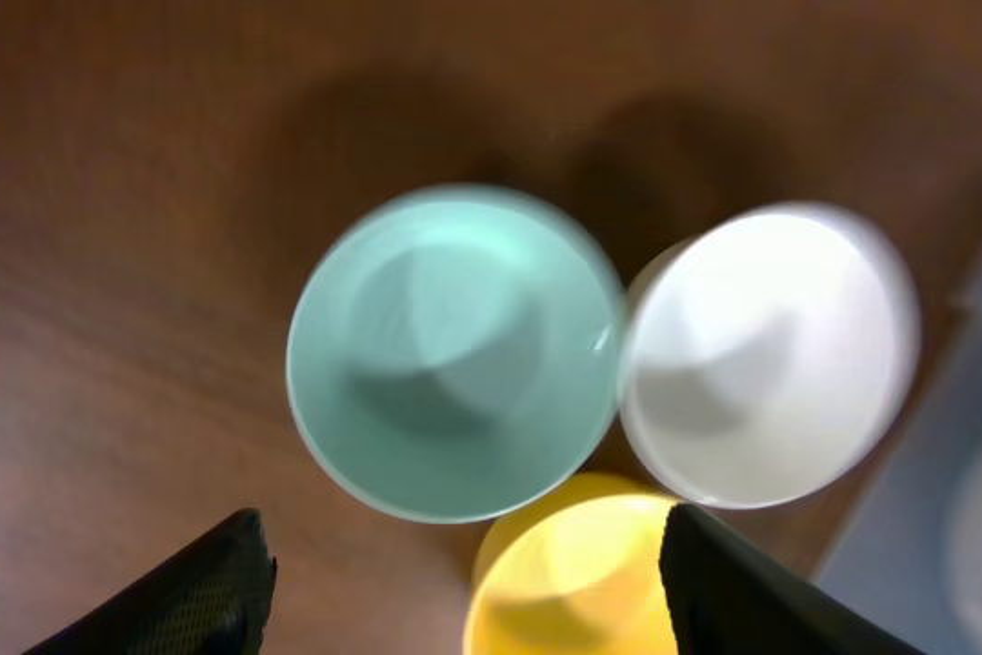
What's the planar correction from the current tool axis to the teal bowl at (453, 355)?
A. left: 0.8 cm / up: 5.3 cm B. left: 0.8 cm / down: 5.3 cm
B.
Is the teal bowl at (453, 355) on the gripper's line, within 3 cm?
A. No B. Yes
A.
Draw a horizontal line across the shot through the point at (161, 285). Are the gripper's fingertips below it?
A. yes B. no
A.
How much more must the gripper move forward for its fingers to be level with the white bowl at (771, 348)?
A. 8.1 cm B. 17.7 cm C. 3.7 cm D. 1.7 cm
B.
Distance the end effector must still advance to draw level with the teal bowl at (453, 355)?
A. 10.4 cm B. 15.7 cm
B.
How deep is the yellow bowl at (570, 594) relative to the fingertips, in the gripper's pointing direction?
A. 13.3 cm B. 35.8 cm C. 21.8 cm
A.
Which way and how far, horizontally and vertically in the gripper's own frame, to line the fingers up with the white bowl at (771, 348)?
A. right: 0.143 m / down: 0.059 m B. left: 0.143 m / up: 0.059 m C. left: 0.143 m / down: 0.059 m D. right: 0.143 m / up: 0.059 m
A.
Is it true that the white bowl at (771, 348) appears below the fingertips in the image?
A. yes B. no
B.
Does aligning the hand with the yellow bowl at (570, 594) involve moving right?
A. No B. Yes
B.
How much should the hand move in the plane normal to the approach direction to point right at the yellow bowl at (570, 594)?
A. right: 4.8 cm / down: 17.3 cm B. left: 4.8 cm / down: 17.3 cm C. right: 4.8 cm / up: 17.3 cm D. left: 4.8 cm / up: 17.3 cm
A.
